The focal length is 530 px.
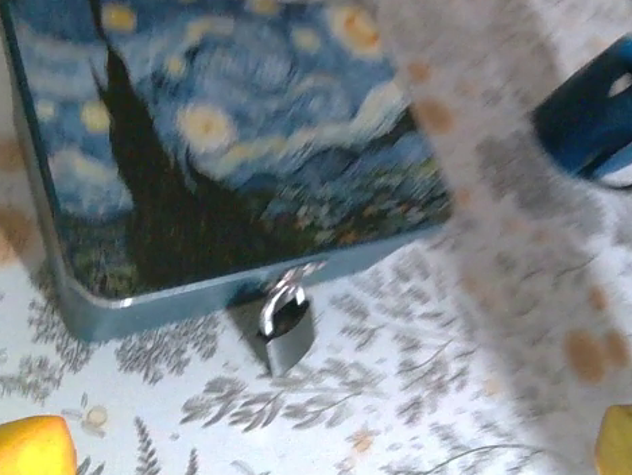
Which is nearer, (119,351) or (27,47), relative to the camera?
(27,47)

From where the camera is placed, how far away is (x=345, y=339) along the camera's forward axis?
0.936 feet

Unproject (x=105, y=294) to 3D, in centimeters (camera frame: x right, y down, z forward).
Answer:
(-6.7, 1.8, 16.6)

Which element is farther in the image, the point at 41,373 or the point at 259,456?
the point at 259,456

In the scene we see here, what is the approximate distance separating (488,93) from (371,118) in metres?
0.226

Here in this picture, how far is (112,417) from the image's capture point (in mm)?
220

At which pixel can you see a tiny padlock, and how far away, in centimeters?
(285, 327), 24.1 centimeters

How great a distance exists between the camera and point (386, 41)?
398mm

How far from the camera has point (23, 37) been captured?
7.33 inches

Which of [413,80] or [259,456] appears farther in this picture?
[413,80]

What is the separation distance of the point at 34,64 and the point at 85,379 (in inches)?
4.97

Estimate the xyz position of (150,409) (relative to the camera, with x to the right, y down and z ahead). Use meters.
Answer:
(-0.072, 0.075, 0.228)

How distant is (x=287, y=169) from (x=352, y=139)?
39 mm

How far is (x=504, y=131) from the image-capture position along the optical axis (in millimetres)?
424

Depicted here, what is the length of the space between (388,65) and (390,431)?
191mm

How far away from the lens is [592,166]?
413 millimetres

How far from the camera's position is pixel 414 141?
258 mm

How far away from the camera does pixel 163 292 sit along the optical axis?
0.575ft
